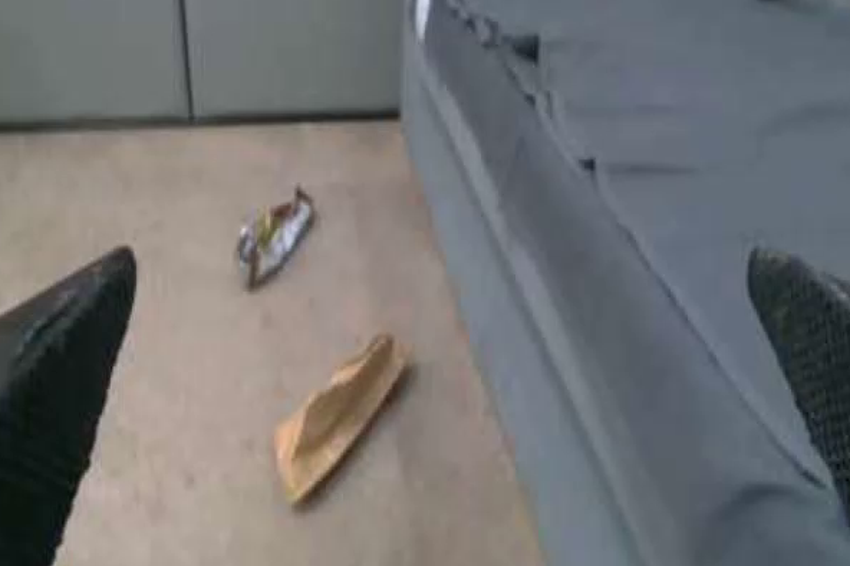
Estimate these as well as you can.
(1) Width of the brown paper scrap please.
Solution: 6.7 centimeters.
(2) how far is it the wrapper to the brown paper scrap
Solution: 34.4 centimeters.
(3) Could you tell me how long the brown paper scrap is in the real world?
Solution: 20.3 centimeters.
(4) Which one is farther, camera-wise: the wrapper or the brown paper scrap?
Solution: The wrapper.
